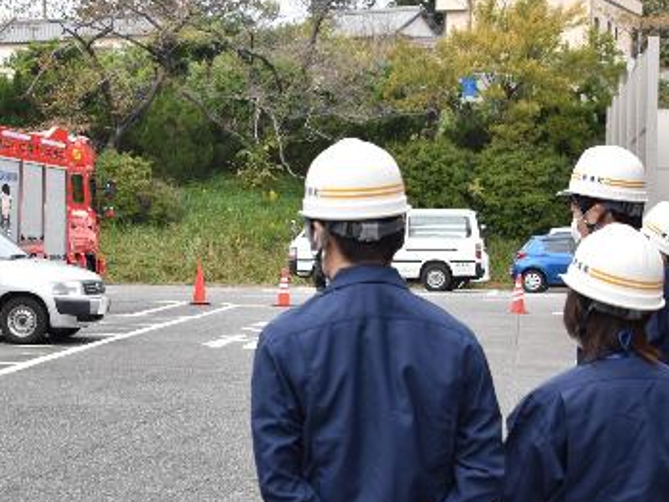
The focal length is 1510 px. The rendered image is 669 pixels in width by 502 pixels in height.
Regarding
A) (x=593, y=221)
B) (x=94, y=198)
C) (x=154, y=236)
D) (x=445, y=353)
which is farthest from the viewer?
(x=154, y=236)

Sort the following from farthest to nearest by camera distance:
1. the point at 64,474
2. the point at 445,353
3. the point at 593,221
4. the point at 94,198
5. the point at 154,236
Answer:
the point at 154,236 → the point at 94,198 → the point at 64,474 → the point at 593,221 → the point at 445,353

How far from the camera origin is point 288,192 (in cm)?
4433

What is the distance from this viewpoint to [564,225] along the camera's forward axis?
40.5m

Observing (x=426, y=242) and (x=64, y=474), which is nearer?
(x=64, y=474)

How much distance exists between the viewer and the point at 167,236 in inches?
1592

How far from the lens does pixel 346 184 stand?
3.42m

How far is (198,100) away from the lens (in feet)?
148

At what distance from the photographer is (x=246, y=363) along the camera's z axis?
1753 cm

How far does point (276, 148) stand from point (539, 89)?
8162 mm

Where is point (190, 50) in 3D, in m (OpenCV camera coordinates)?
(-4.25, -5.91, 44.93)

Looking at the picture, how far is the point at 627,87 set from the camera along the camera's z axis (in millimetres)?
37860

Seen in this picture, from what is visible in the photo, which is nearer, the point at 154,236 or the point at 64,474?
the point at 64,474

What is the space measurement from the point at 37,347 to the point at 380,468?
1643 cm

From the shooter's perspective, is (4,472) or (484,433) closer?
(484,433)

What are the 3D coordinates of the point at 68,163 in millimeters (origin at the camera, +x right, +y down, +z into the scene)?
(-4518, -1477, 25727)

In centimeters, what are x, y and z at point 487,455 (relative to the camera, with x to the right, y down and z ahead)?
(35, 46, 344)

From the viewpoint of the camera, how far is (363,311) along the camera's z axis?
3.35 m

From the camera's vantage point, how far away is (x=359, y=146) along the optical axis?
11.7ft

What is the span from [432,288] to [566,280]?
28847 millimetres

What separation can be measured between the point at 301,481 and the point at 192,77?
42537 mm

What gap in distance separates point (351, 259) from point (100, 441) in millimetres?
8439

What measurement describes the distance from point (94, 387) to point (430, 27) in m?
53.3
